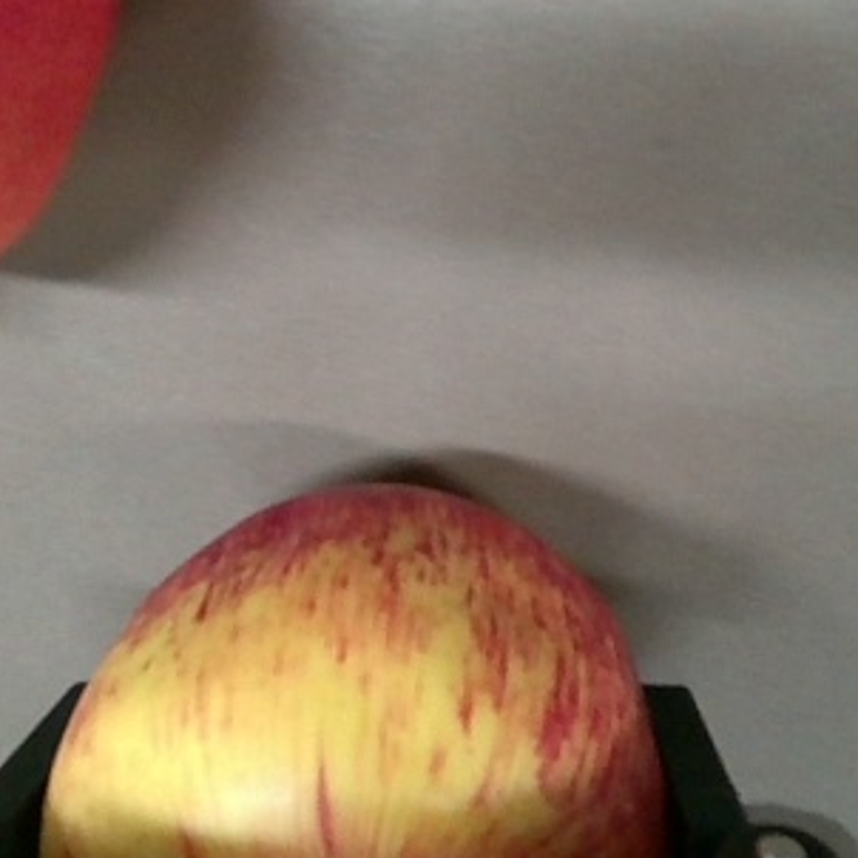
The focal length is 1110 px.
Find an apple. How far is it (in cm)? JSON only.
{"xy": [359, 782], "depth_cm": 10.1}
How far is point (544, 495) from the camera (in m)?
0.158
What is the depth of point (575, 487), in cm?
15.7
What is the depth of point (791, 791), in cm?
16.4
